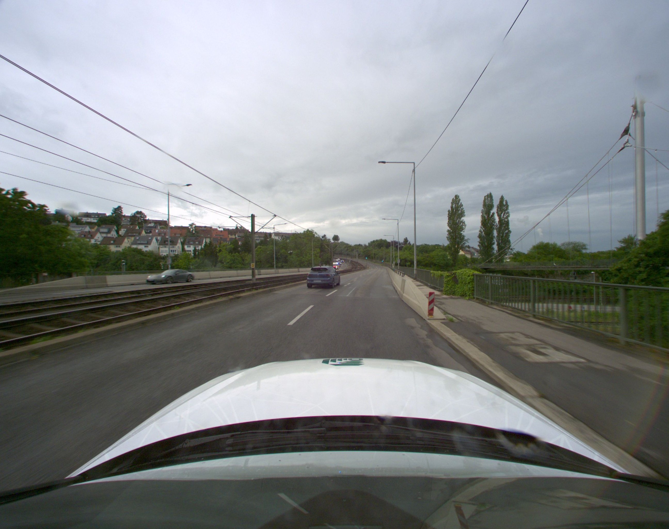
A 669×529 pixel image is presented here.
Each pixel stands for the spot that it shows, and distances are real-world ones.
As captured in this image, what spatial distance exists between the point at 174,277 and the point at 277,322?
70.3ft

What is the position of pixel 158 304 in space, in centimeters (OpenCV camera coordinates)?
(-704, 158, 977)

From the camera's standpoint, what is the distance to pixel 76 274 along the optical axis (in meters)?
20.8

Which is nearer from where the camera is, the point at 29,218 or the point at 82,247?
the point at 29,218

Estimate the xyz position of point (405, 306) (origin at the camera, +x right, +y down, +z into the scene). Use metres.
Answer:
(2.40, 1.57, 9.08)

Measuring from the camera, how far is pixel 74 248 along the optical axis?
22130 mm

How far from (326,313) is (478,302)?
539 centimetres

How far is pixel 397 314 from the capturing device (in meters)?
7.62

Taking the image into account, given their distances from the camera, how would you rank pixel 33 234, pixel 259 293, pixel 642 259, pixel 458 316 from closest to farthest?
pixel 458 316 < pixel 259 293 < pixel 642 259 < pixel 33 234

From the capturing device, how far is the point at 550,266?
67407mm

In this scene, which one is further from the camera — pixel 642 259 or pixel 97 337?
pixel 642 259

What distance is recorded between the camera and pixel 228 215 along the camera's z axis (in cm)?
2145

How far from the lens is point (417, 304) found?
8.07 meters

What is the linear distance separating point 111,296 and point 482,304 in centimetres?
1626

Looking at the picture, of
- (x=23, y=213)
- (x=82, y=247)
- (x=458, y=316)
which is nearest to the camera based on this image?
(x=458, y=316)

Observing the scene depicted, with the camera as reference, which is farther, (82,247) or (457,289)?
(82,247)

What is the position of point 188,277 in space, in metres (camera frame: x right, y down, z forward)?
(-15.06, 1.43, 25.01)

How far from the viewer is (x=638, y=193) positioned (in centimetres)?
4826

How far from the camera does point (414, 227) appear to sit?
2259 cm

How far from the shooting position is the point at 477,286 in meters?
9.56

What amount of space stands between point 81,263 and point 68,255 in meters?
1.11

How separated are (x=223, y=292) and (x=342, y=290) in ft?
22.3

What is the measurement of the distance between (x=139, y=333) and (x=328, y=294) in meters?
8.39
